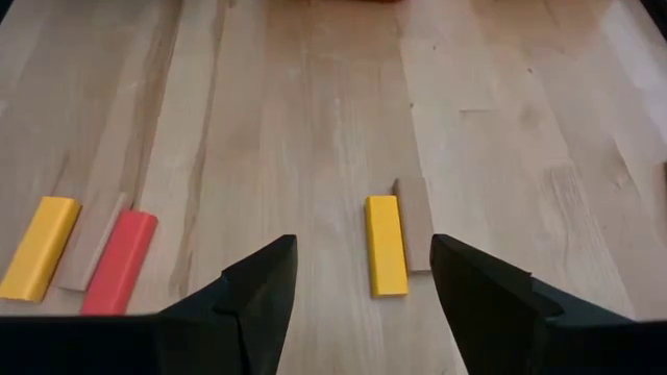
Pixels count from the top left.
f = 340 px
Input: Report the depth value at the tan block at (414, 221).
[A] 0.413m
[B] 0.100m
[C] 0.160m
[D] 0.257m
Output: [D] 0.257m
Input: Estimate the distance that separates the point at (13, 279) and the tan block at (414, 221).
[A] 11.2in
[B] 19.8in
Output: [A] 11.2in
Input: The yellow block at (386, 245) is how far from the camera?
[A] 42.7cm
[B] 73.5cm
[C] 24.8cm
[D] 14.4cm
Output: [C] 24.8cm
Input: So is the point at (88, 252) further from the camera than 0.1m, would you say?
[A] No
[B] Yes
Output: [B] Yes
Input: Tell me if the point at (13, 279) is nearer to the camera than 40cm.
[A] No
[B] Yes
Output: [B] Yes
